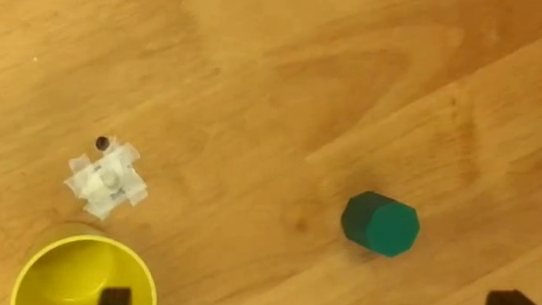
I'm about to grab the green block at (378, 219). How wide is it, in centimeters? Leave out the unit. 5.0
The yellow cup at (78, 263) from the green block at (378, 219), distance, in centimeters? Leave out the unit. 19.9
